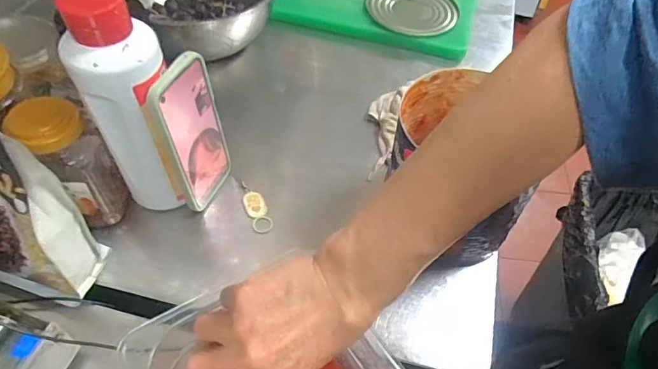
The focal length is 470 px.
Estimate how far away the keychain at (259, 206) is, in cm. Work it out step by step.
Edges: (243, 183), (263, 234)
Real size ≈ 6.4 cm
Size in pixels = √((263 − 243)² + (234 − 183)²) = 55 px
Distance from the camera = focal length × real size ÷ size in pixels = 470 × 6.4 ÷ 55 = 54.7 cm
